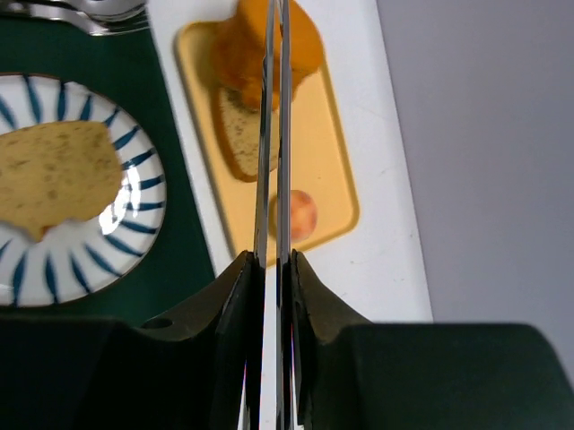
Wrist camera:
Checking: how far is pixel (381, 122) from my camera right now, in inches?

Approximately 23.6 inches

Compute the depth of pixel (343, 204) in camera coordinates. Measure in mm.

Approximately 539 millimeters

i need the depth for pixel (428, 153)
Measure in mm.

Approximately 605 millimeters

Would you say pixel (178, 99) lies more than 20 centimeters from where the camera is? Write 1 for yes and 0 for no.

1

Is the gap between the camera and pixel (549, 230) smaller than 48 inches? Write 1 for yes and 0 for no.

1

